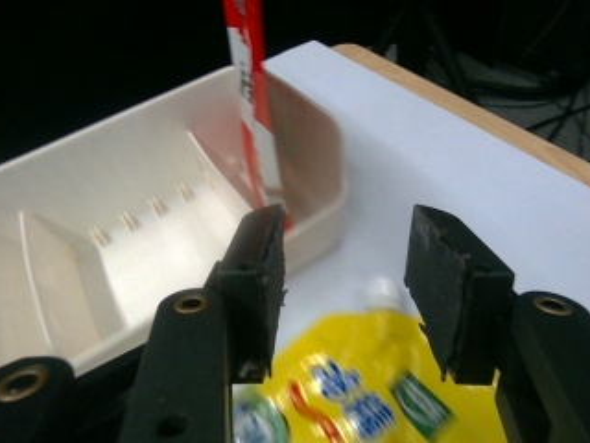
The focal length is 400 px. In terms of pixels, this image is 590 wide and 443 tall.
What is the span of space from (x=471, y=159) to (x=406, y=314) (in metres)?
0.164

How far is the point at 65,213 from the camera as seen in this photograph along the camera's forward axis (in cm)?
29.7

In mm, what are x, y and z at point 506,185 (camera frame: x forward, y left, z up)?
(303, -163, 28)

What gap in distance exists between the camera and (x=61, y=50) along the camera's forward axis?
106.7 cm

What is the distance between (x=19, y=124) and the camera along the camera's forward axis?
3.725ft

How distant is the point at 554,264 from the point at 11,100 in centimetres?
129.9

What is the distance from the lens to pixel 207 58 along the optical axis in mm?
1253

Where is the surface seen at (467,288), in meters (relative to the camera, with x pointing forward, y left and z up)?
(0.075, -0.033, -0.013)

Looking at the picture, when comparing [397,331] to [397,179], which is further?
[397,179]

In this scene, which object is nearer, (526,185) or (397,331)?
(397,331)

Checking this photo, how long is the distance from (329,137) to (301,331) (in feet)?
0.402

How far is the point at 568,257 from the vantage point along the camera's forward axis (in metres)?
0.253

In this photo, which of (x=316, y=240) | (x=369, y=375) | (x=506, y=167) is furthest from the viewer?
(x=506, y=167)

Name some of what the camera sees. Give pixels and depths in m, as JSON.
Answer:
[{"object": "bin", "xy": [56, 213], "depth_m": 0.294}, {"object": "pouch", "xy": [351, 388], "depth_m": 0.208}]

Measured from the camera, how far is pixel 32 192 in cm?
27.7

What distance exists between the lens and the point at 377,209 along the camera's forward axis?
0.309 metres

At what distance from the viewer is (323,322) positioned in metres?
0.241

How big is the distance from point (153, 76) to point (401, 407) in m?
1.246
